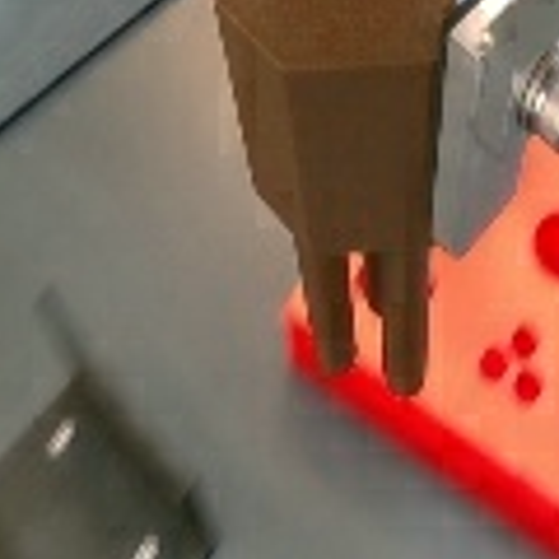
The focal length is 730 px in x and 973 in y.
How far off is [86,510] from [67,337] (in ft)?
0.30

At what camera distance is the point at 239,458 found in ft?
1.41

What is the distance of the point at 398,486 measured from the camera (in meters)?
0.41

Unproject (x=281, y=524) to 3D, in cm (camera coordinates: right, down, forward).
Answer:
(0.2, 10.3, 41.2)

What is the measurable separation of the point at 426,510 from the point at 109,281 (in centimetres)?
23.0

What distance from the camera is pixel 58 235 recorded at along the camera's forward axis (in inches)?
19.92

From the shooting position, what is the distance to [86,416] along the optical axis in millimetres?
440

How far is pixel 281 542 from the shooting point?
0.41 meters

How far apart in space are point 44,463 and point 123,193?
0.15 m

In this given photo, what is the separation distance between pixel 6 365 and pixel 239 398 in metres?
0.15

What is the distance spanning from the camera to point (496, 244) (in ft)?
1.36

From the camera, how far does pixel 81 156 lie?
0.53 metres

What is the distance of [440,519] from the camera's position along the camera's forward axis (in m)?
0.40

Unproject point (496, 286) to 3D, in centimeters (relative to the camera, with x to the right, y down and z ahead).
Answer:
(12.4, 0.3, 40.4)

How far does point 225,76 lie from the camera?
55.4 cm

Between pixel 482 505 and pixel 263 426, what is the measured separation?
13.2 cm

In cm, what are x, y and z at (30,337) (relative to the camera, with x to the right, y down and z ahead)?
(-15.5, 2.7, 47.5)
